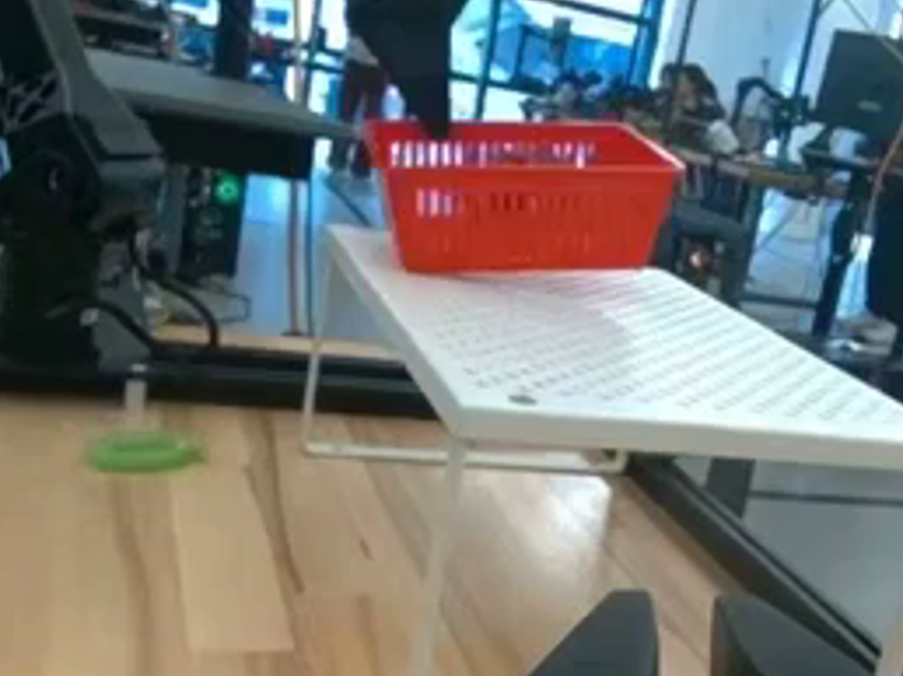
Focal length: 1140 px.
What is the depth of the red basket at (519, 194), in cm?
61.8
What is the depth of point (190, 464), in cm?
63.8
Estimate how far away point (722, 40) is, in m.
4.336
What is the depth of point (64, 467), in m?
0.598
